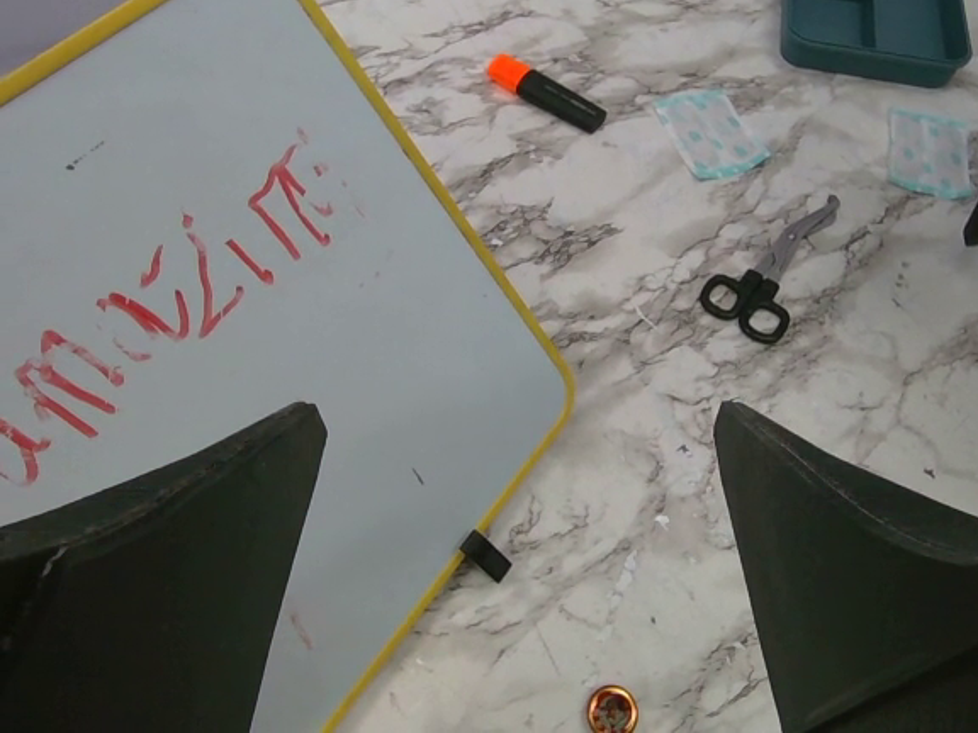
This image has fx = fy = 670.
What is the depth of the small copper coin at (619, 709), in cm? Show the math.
True span ≈ 2.5 cm
Edges: (588, 709), (637, 709)
Span in pixels = 637 − 588 = 49 px
Depth = focal length × true span / span in pixels = 670 × 2.5 / 49 = 34.2 cm
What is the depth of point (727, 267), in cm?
47.5
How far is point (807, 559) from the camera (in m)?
0.098
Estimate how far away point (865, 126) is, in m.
0.544
